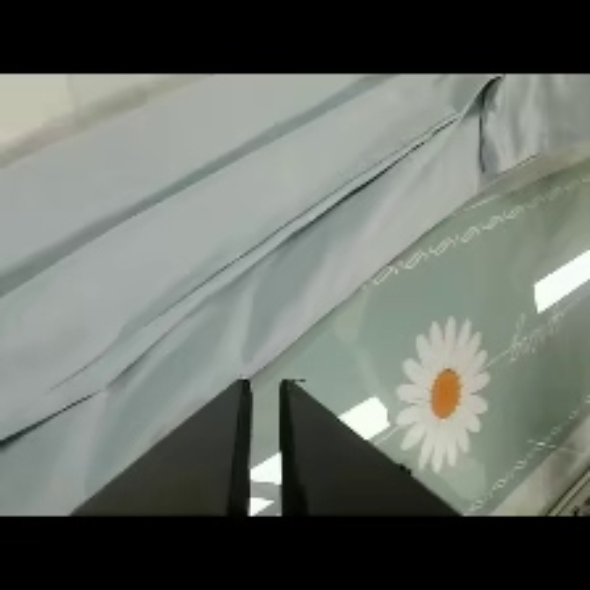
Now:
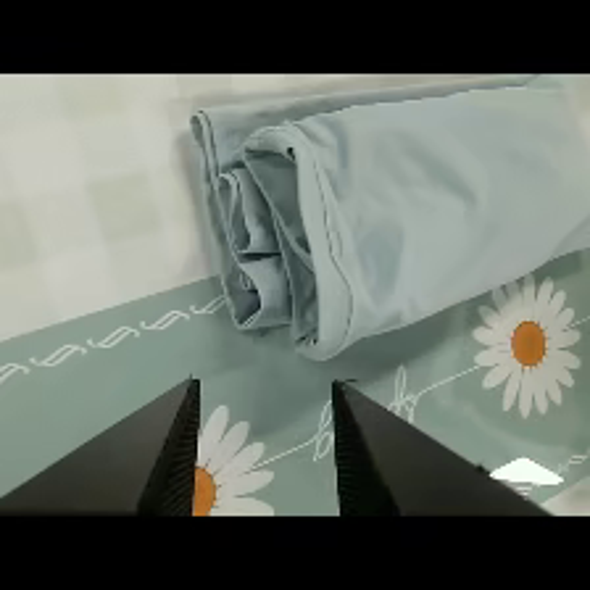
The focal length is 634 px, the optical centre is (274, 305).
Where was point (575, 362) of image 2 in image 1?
[486, 406]
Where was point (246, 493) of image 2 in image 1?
out of view
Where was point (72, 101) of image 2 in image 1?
out of view
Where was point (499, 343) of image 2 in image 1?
[422, 399]
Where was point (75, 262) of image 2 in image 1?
out of view
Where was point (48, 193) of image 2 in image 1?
out of view
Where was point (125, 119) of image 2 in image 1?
out of view
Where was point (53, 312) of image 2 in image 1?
out of view
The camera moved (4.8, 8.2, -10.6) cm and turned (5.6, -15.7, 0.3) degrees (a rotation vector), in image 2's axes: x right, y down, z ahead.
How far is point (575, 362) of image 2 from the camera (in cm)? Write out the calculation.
Same point in image 1: (486, 406)
Lens distortion: small
Without the rotation = (486, 406) rotated by (-5.6, 15.7, -0.3) degrees = (714, 490)
Disparity in x = 714 - 575 = 139 px
Pixels from centre = 714 - 274 = 440 px
Depth = (focal length · move right - pixels from centre · move ahead) / disparity = (634 · 4.8 - 440 · (-10.6)) / 139 = (3043.2 - (-4664)) / 139 = 7707.2 / 139 = 55.4 cm
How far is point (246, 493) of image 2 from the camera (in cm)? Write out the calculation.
Same point in image 1: out of view, so can't triangulate
Estimated depth ≈ 42.5 cm
